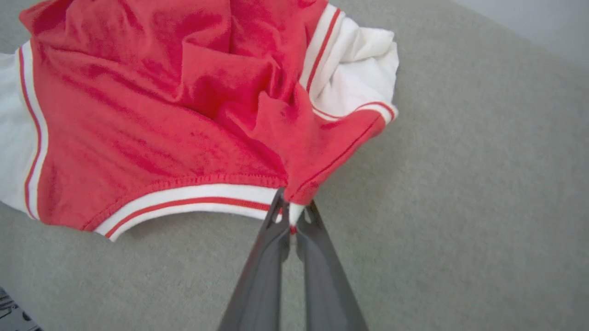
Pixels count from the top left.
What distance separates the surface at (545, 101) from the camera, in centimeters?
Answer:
20.3
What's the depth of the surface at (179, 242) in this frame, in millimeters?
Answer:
161
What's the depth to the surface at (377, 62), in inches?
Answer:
7.2
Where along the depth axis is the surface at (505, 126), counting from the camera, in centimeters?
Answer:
19.1
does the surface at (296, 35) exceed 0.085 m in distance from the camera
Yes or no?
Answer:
yes
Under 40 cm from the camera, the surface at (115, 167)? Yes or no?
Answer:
yes
